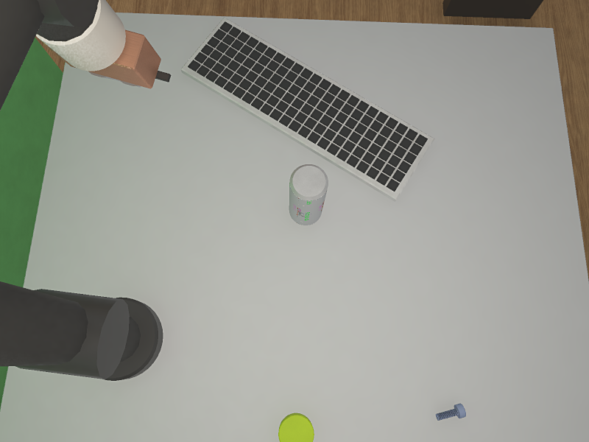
Find the distance between the can near (307, 194) and the camera. In metres, please.
0.64 m.
Of the spot at (295, 11) and the bolt near (452, 412), which is a longer way from the camera?
The spot at (295, 11).
closer one? the spot at (183, 69) / the spot at (450, 415)
The spot at (450, 415).
